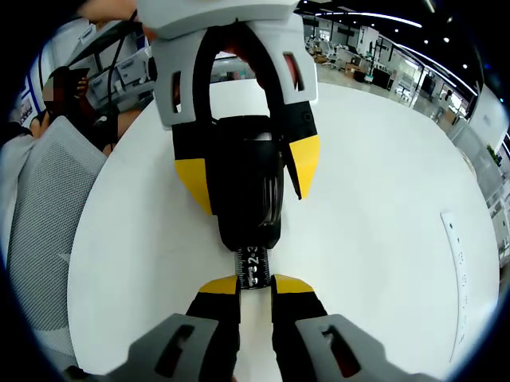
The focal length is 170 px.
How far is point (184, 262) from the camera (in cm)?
13.1
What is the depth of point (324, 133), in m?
0.233
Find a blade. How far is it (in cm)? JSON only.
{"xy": [253, 267], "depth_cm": 11.6}
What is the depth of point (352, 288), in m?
0.114
